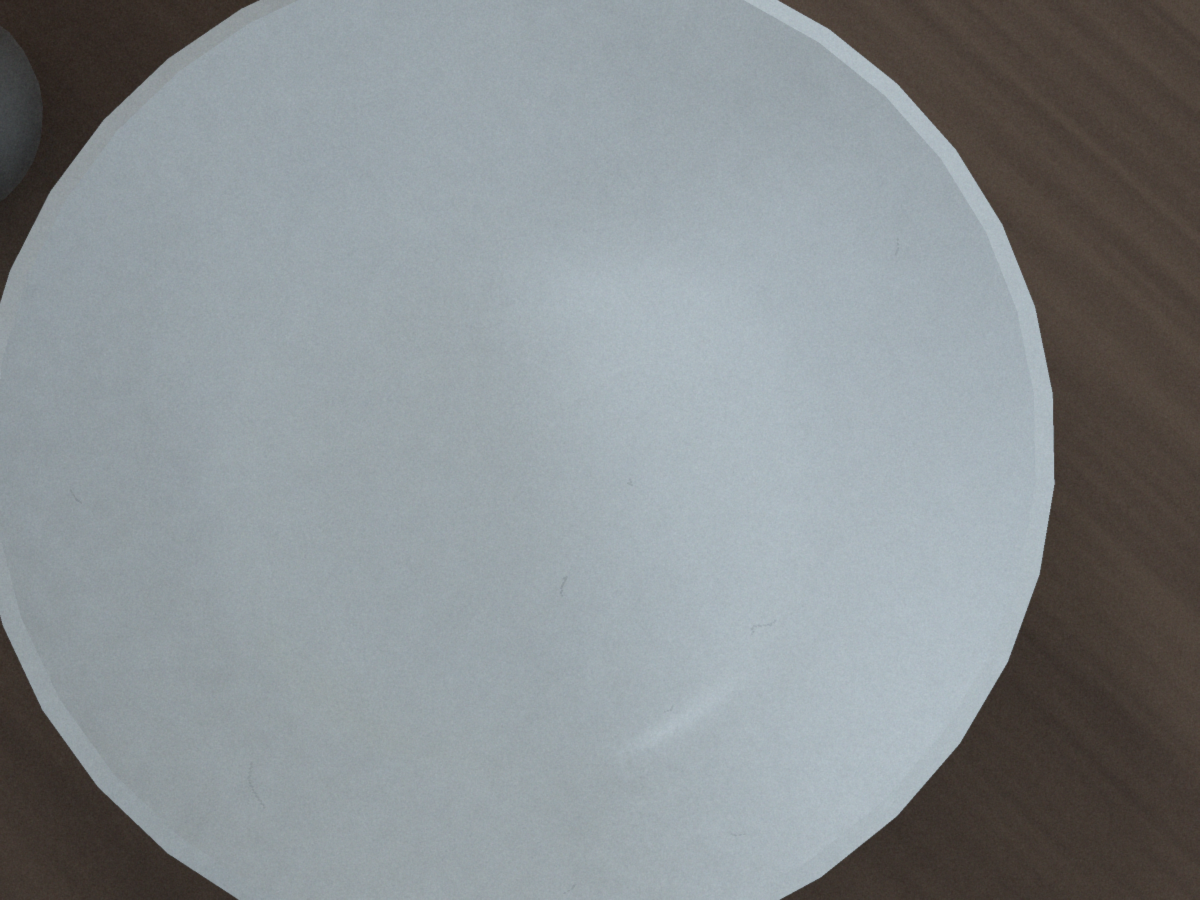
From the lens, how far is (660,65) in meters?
0.41

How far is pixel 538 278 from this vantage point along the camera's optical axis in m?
0.42

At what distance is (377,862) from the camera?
1.239ft

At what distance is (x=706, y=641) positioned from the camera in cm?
40.6

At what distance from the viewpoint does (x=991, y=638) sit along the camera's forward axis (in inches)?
14.65

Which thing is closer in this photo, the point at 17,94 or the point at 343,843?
the point at 343,843

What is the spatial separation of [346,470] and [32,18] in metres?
0.11

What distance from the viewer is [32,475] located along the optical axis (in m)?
0.39

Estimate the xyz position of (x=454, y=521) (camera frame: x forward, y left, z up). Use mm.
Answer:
(412, 25, -12)

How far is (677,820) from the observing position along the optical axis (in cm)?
38.5

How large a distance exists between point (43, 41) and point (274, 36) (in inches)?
2.42

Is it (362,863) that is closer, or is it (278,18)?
(362,863)

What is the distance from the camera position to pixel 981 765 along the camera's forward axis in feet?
1.33

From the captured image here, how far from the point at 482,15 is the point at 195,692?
125 millimetres

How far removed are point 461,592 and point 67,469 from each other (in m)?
0.07

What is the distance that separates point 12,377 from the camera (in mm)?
385

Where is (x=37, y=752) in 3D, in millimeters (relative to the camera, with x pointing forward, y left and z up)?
(405, 95, -51)

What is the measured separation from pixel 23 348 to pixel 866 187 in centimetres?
14.3

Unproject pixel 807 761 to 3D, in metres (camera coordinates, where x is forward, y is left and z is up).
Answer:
(0.384, -0.033, -0.050)

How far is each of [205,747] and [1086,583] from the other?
152 mm
